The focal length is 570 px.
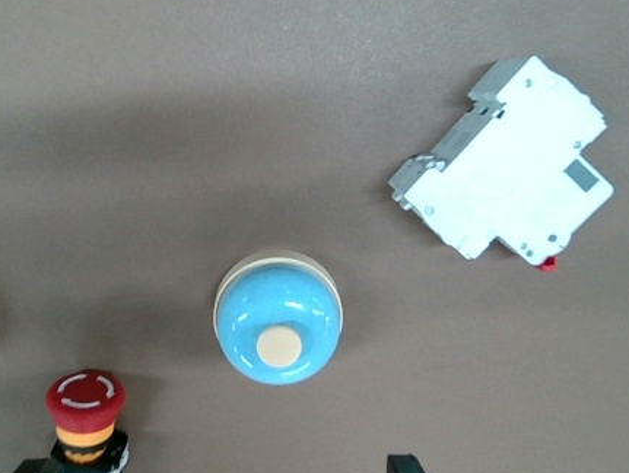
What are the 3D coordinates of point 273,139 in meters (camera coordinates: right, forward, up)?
(-0.019, 0.263, 0.045)

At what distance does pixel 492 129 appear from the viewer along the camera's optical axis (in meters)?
0.24

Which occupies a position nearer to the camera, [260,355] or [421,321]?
[260,355]

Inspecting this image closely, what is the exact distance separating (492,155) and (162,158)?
144mm

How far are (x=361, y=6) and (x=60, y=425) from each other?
237 millimetres

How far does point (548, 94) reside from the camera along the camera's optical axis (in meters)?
0.23

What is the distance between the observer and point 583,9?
259mm

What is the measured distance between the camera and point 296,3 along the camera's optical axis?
0.812 ft

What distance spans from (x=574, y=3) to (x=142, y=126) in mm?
196

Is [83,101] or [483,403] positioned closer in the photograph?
[83,101]

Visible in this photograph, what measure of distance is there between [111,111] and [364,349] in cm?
17.1

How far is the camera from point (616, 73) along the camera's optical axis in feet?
0.88

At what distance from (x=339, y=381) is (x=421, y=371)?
0.04 m

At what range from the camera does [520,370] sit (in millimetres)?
304

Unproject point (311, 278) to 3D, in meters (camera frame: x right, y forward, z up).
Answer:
(-0.002, 0.260, -0.019)

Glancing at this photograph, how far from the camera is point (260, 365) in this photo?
253mm

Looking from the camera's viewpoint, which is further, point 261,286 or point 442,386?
point 442,386

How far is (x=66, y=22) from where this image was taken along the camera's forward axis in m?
0.24

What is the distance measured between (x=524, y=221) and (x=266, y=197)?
114 mm

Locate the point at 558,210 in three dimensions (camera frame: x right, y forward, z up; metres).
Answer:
(0.101, 0.247, 0.010)

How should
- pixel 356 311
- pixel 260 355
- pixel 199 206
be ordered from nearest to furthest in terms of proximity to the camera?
pixel 260 355 < pixel 199 206 < pixel 356 311

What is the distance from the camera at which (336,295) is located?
10.82 inches

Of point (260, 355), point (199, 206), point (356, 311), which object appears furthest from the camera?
point (356, 311)
